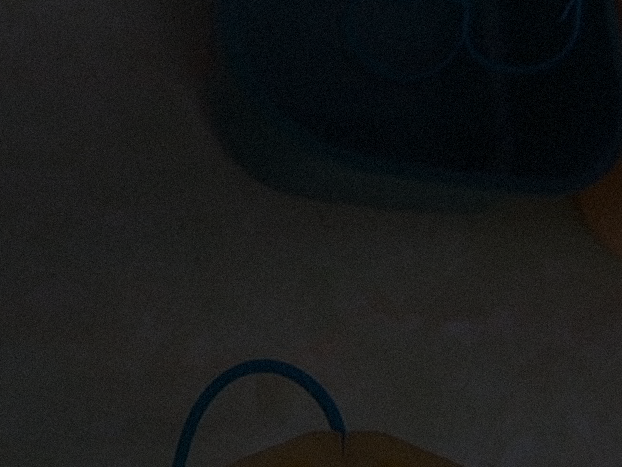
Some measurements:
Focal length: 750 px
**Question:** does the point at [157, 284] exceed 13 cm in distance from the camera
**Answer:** yes

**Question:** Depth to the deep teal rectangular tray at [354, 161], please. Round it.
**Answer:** 23 cm

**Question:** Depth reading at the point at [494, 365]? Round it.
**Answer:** 30 cm

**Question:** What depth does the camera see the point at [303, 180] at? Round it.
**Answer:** 26 cm

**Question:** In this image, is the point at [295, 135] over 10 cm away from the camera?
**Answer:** yes

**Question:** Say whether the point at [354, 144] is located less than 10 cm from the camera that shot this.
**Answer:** no

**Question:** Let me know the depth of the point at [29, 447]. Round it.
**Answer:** 24 cm

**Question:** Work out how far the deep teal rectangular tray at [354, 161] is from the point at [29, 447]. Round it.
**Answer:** 13 cm

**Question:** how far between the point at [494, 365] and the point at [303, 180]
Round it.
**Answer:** 12 cm

